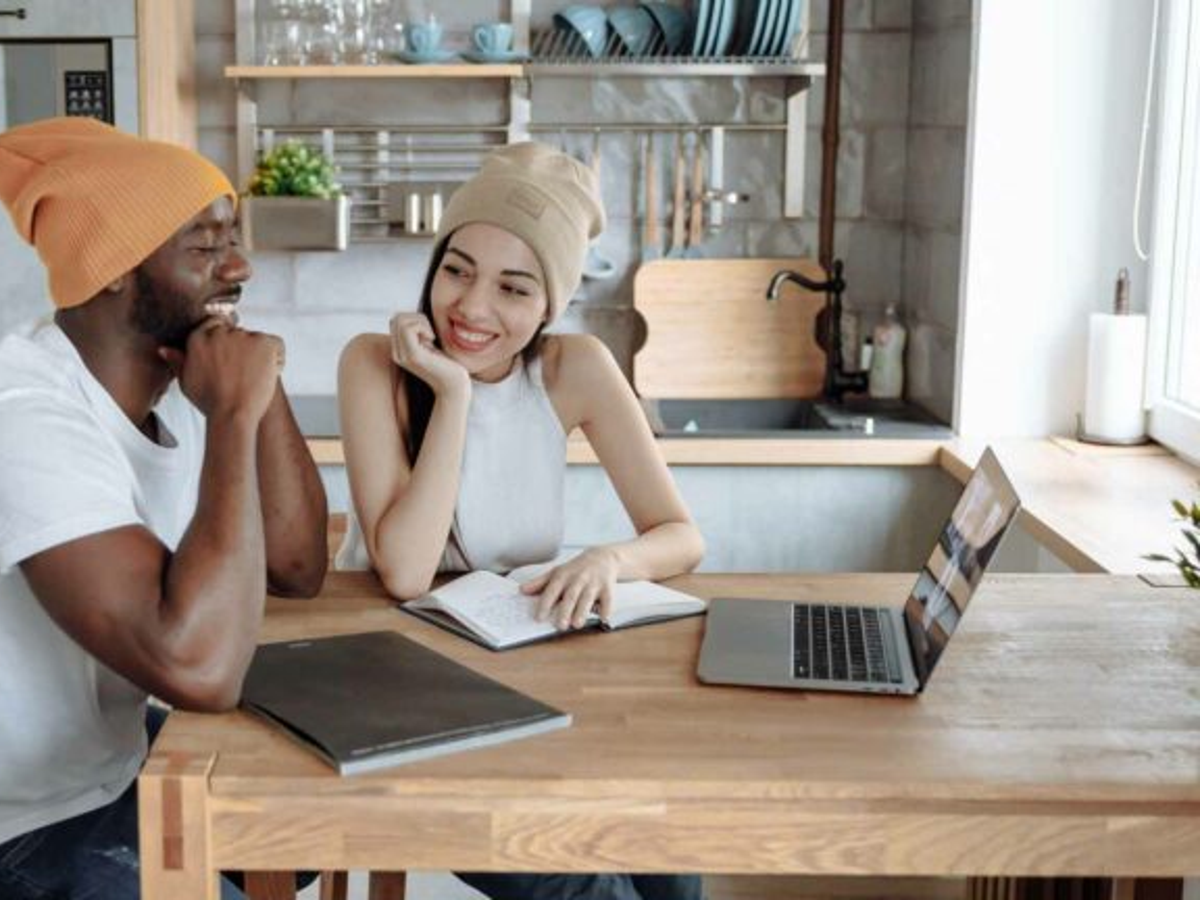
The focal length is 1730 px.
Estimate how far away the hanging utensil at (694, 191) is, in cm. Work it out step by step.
Endpoints: (698, 134), (693, 247)
True size ≈ 25.9 cm
Size in pixels = √((698 - 693)² + (247 - 134)²) = 113 px
Distance from the camera = focal length · true size / size in pixels = 1730 · 25.9 / 113 = 396.5 cm
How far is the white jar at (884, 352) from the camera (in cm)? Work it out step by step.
Endpoints: (889, 303), (886, 400)
True size ≈ 21.5 cm
Size in pixels = √((889 - 886)² + (400 - 303)²) = 97 px
Distance from the camera = focal length · true size / size in pixels = 1730 · 21.5 / 97 = 383.5 cm
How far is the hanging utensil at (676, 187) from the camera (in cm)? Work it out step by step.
Endpoints: (684, 134), (675, 253)
True size ≈ 27.0 cm
Size in pixels = √((684 - 675)² + (253 - 134)²) = 119 px
Distance from the camera = focal length · true size / size in pixels = 1730 · 27.0 / 119 = 392.5 cm
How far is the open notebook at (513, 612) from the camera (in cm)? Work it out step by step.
Endpoints: (402, 607), (704, 610)
True size ≈ 34.9 cm
Size in pixels = √((704 - 402)² + (610 - 607)²) = 302 px
Distance from the camera = focal length · true size / size in pixels = 1730 · 34.9 / 302 = 199.9 cm
